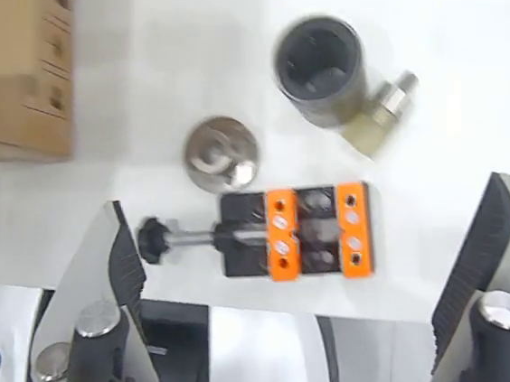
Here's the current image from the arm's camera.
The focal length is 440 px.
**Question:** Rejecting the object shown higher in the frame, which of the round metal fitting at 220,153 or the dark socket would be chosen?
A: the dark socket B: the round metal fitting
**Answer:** B: the round metal fitting

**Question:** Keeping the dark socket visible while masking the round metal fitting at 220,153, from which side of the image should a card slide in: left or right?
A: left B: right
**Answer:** A: left

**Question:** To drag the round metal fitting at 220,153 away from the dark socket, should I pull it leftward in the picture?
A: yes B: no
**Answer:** A: yes

